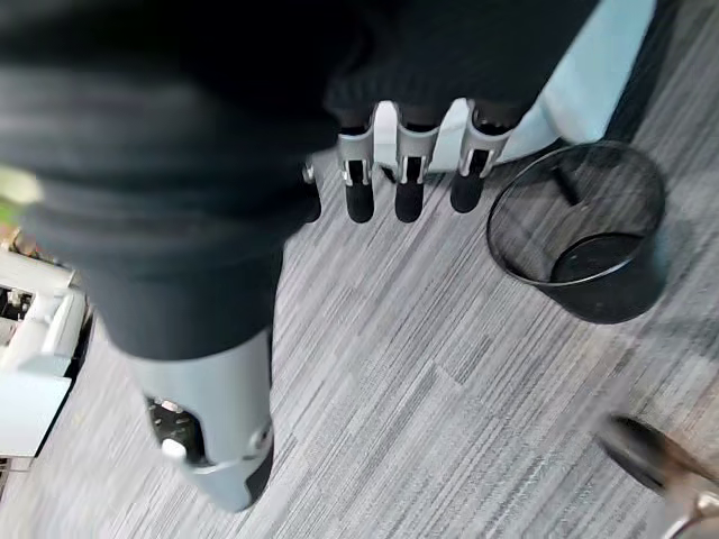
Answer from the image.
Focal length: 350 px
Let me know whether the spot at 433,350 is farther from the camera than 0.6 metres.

Yes.

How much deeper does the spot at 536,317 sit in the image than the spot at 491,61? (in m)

0.592

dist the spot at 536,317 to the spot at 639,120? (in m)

0.402

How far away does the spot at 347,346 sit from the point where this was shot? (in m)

0.966

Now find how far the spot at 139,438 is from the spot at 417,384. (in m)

1.596

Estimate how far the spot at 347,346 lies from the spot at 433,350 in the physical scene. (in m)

0.264

